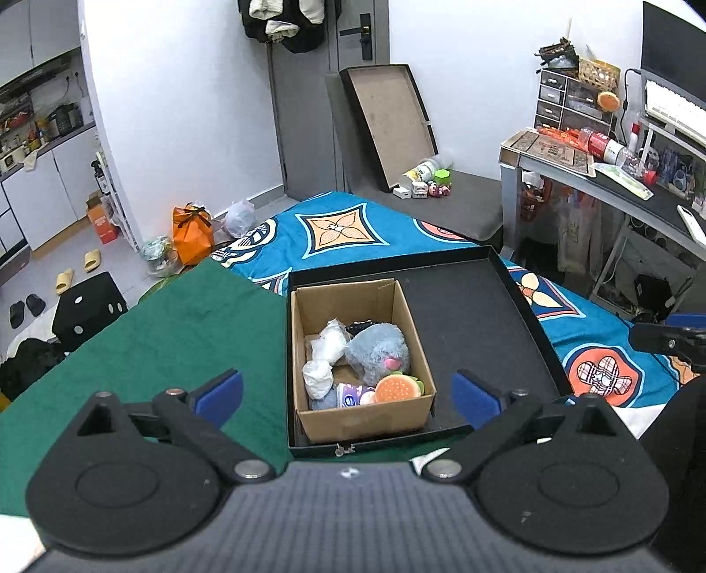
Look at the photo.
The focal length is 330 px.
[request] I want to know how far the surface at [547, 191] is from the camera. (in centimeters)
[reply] 76.3cm
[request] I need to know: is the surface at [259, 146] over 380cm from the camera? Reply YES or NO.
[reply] NO
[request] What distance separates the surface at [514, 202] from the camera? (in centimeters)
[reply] 66.2cm
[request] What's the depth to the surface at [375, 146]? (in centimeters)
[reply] 88.0cm
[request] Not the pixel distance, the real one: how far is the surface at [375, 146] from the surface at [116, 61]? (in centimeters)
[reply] 114.4cm
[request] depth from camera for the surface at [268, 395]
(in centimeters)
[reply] 43.9cm
